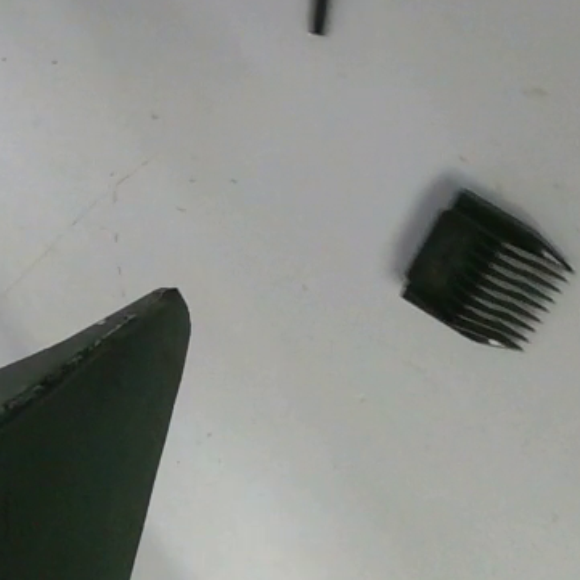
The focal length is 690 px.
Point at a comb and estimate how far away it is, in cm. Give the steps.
Pixel: (487, 272)
Edges: (428, 238), (543, 311)
Apparent size = √((543 - 428)² + (311 - 238)²) = 136 px
Real size ≈ 5.3 cm
Distance from the camera = focal length × real size / apparent size = 690 × 5.3 / 136 = 26.9 cm
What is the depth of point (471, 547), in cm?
29.6
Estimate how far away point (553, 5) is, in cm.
24.4
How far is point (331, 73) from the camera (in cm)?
27.3
